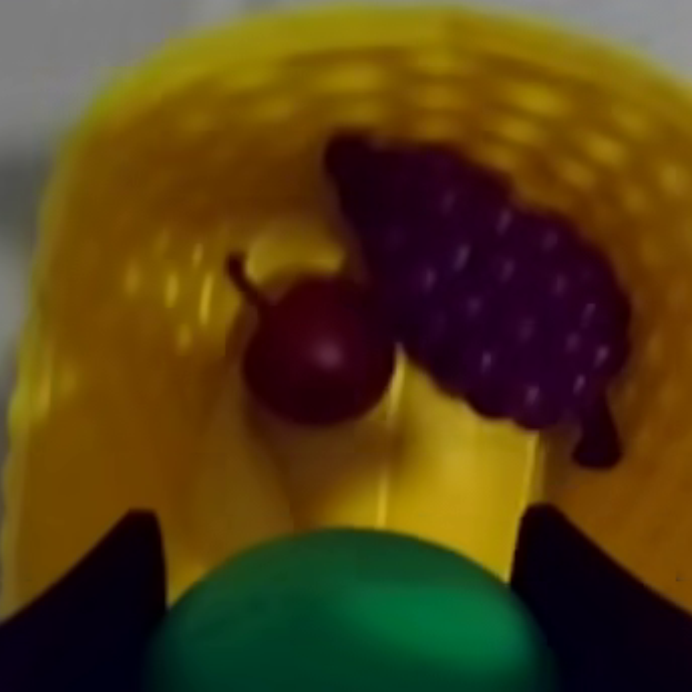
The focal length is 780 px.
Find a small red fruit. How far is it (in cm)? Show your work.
Location: (316, 351)
Opposite edges: (246, 341), (392, 360)
Apparent size = √((392 - 246)² + (360 - 341)²) = 147 px
Actual size ≈ 4.8 cm
Distance = focal length × actual size / apparent size = 780 × 4.8 / 147 = 25.5 cm
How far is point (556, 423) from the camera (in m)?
0.247
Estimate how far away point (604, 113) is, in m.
0.199
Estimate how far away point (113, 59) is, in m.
0.309
